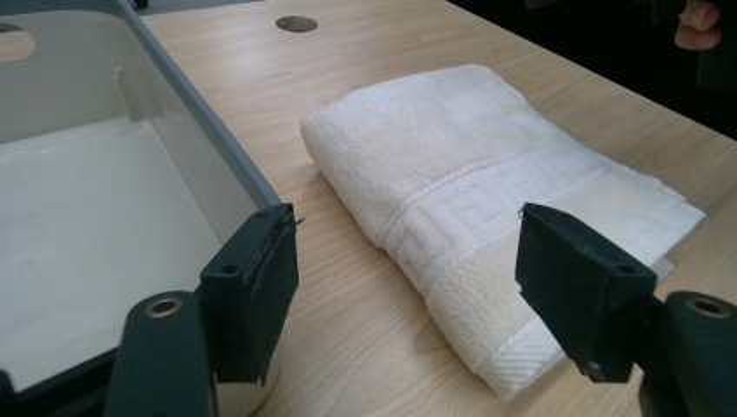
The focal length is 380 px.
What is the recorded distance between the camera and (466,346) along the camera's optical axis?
16.6cm

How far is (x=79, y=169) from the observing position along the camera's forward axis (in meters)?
0.244

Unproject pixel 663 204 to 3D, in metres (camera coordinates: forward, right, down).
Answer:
(0.218, 0.173, -0.002)

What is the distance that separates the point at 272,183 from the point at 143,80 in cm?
11.0

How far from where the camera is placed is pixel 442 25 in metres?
0.491

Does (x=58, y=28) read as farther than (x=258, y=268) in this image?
Yes

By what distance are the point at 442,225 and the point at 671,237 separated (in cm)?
12.8

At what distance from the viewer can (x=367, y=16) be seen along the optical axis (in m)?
0.484

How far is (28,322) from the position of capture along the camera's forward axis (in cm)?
17.4

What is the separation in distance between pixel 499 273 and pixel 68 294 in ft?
0.690

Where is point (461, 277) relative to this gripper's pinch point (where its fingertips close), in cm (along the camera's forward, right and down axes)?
(6.1, 3.3, 2.5)

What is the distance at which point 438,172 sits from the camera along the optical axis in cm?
20.8

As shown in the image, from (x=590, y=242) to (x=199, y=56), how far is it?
1.293 ft

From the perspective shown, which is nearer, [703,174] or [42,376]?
[42,376]

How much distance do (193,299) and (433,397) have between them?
140 millimetres

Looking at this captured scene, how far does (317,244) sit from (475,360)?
0.356 ft

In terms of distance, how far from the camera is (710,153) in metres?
0.334

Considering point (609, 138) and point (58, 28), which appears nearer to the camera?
point (58, 28)

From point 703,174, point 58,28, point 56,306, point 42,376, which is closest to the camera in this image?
point 42,376

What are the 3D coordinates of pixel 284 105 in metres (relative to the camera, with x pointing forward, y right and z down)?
(0.325, -0.071, -0.089)

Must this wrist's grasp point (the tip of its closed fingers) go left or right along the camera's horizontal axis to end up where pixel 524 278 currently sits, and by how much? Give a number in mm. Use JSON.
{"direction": "right", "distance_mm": 30}

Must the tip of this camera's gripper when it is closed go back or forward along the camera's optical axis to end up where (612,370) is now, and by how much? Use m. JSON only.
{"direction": "back", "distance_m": 0.041}

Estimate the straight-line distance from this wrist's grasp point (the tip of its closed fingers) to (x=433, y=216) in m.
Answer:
0.083

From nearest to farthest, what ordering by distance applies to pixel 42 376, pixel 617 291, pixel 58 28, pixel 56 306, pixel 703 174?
1. pixel 617 291
2. pixel 42 376
3. pixel 56 306
4. pixel 58 28
5. pixel 703 174

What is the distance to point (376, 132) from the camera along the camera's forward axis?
0.222 metres

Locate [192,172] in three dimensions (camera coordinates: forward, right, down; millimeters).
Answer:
(216, -101, -20)

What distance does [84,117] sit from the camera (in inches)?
10.65
